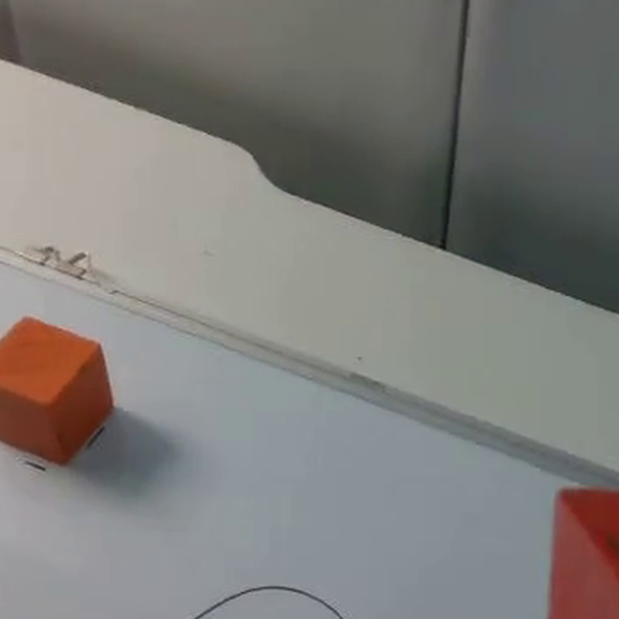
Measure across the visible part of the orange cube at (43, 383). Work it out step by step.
Real span ≈ 6.9 cm
Edge pixels: (18, 448), (64, 331)
Span in the image = √((64 - 18)² + (448 - 331)²) = 126 px
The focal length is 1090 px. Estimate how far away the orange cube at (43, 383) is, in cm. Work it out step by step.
Depth = focal length · real span / span in the image = 1090 · 6.9 / 126 = 59.7 cm
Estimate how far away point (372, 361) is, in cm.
67.5
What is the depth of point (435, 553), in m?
0.58
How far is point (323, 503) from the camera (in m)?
0.59
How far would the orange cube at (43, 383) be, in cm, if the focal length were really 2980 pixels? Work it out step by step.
Depth = focal length · real span / span in the image = 2980 · 6.9 / 126 = 163.2 cm
